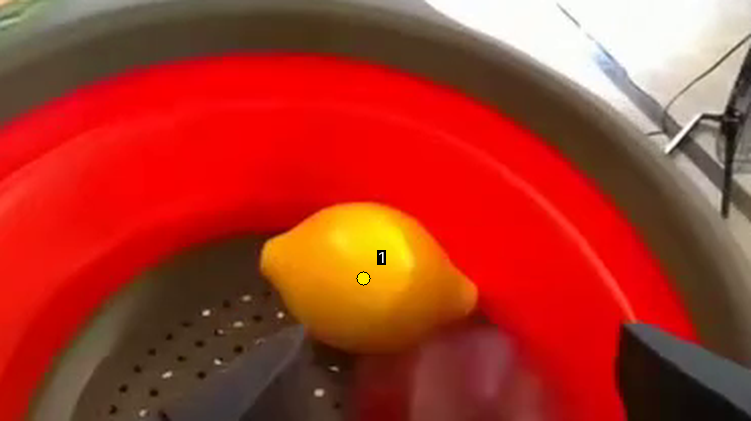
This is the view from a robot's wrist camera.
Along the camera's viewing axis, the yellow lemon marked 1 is 6.8 inches out.
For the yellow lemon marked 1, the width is 1.7 inches.
